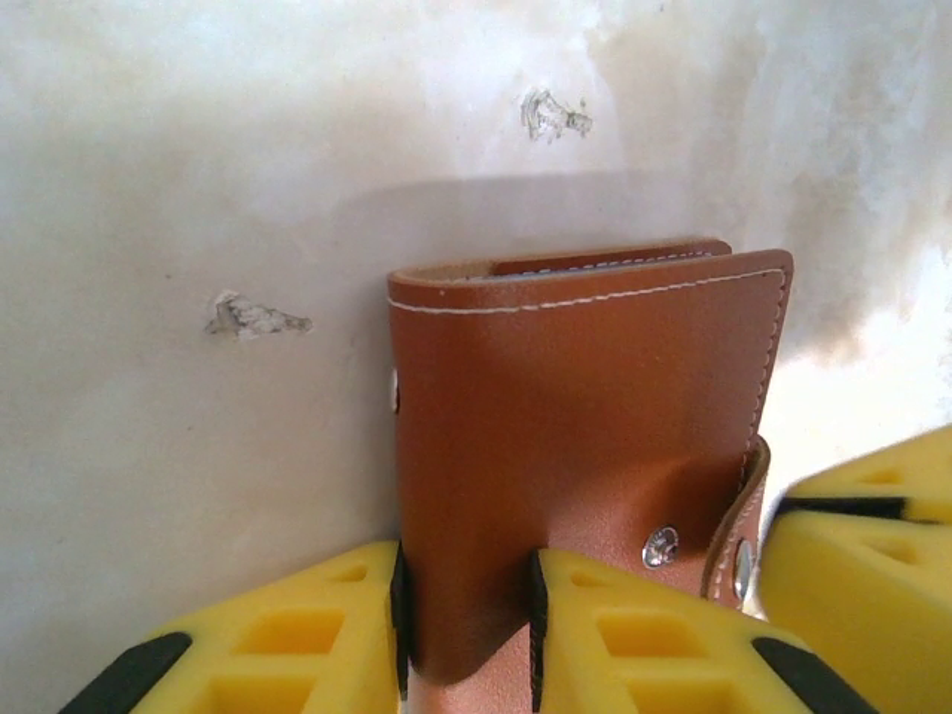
Give me the fingertip distance to the card holder at [588, 446]. In centimetres, please.
Answer: It's 2.9 cm.
